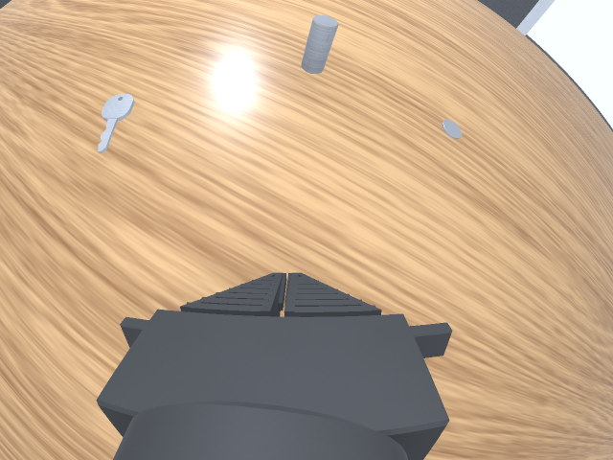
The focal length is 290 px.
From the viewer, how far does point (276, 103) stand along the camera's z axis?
7.07 inches

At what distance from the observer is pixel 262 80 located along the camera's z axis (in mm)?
185

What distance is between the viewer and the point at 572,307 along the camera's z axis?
0.182 meters

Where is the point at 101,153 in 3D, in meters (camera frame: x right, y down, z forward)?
(-0.130, -0.048, 0.143)

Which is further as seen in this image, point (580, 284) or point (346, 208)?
point (580, 284)

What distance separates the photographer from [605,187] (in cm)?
28.6

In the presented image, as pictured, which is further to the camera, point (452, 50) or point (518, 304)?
point (452, 50)

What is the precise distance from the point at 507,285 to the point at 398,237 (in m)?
0.099

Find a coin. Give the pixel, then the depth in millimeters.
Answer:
(451, 128), 207 millimeters

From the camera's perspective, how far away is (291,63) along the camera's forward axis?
197 millimetres

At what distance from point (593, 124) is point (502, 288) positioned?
0.607 meters

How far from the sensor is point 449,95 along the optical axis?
22.8 centimetres

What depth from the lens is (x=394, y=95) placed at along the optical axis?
8.17 inches

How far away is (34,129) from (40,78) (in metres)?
0.072

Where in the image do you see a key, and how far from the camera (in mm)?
(114, 114), 150 mm

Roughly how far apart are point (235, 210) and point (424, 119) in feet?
0.542

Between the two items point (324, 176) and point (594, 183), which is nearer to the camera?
point (324, 176)

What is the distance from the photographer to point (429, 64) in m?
0.240

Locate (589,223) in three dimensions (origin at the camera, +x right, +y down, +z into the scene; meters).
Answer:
(0.355, -0.008, 0.232)

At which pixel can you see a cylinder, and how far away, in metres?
[319, 43], 0.169 metres
